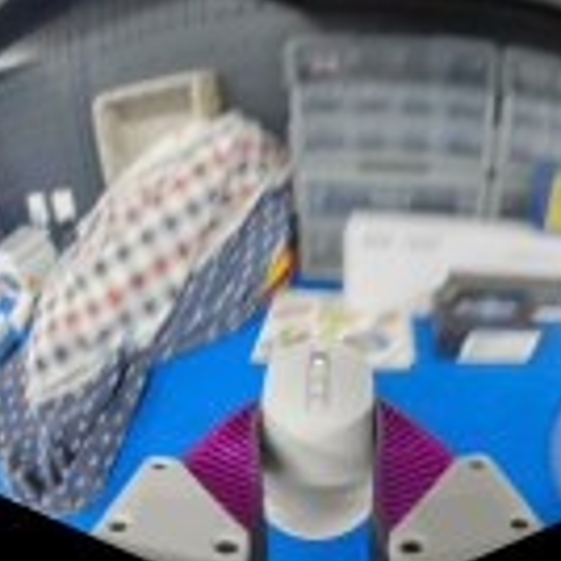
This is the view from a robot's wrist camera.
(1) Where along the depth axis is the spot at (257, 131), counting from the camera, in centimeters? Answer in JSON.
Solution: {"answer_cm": 54.1}
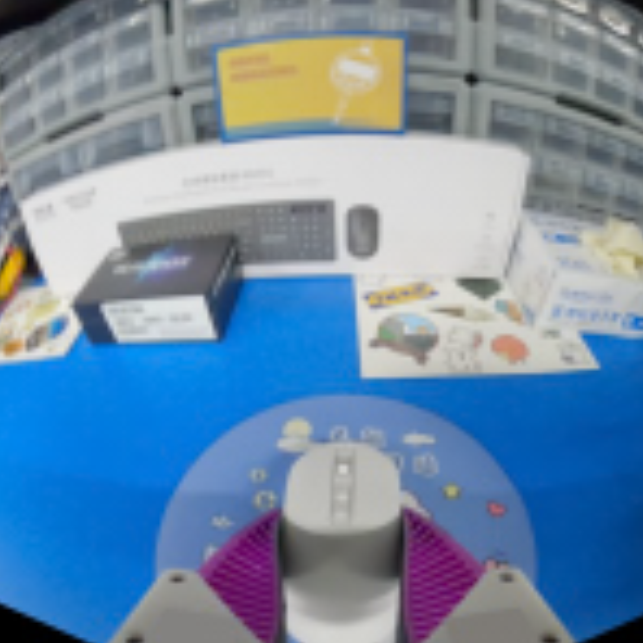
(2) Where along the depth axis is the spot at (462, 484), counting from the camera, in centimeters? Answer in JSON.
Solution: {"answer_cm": 19.8}
